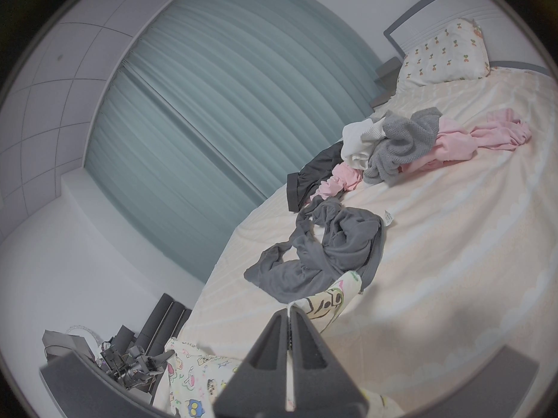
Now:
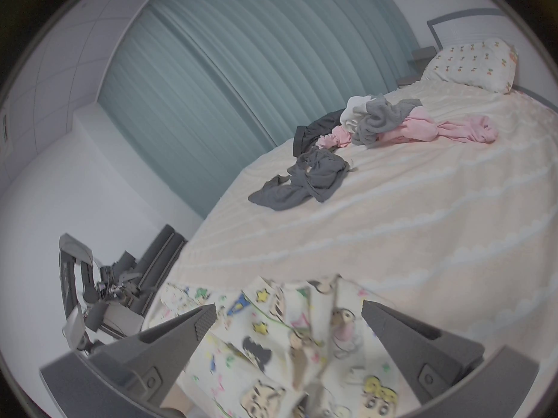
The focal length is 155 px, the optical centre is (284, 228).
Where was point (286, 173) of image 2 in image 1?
[287, 239]
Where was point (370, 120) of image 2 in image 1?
[392, 146]
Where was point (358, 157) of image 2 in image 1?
[385, 202]
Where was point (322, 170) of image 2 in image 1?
[353, 244]
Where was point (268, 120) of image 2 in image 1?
[254, 173]
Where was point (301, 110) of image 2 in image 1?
[286, 158]
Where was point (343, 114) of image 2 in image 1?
[345, 148]
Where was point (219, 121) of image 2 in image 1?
[204, 182]
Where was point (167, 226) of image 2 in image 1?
[164, 295]
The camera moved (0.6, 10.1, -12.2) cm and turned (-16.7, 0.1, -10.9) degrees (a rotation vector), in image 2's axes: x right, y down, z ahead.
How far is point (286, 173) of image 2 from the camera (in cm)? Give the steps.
Match in image 1: (287, 239)
Lens distortion: small
Corrected for the turn = (287, 239) rotated by (16.7, -0.1, 10.9) degrees = (289, 194)
Shift in y = 194 - 173 = 21 px
Pixels from centre = 194 - 228 = -34 px
Depth = (focal length * move down - pixels from centre * move ahead) / shift = (155 * 10.1 - (-34) * (-12.2)) / 21 = (1565.5 - 414.8) / 21 = 1150.7 / 21 = 54.8 cm
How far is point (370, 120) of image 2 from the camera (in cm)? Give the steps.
Match in image 1: (392, 146)
Lens distortion: too large to triangulate
Depth by eye: about 28.9 cm
